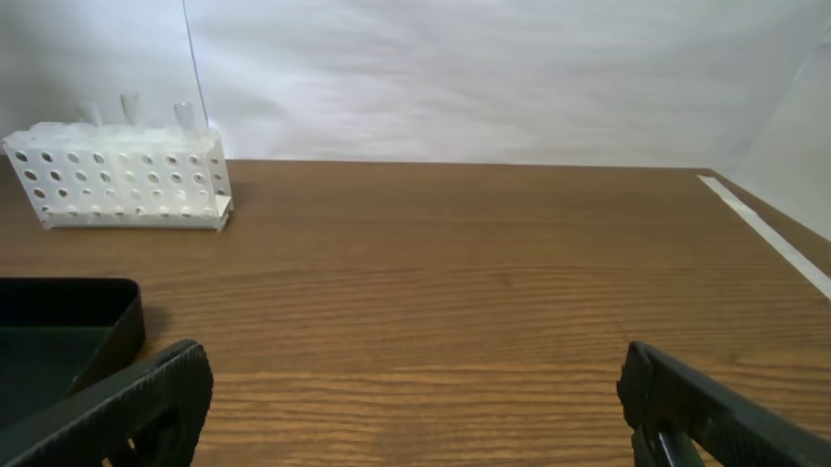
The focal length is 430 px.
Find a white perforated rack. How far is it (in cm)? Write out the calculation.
Location: (111, 175)
Edge pixels: (117, 226), (118, 125)
Size in the image = √((118 - 117)² + (226 - 125)²) = 101 px
Real size ≈ 10.3 cm
Depth = focal length × real size / size in the image = 430 × 10.3 / 101 = 43.9 cm
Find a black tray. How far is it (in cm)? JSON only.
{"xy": [70, 318], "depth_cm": 31.0}
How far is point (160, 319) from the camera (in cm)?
33.3
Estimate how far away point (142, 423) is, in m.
0.075
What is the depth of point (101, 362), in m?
0.252
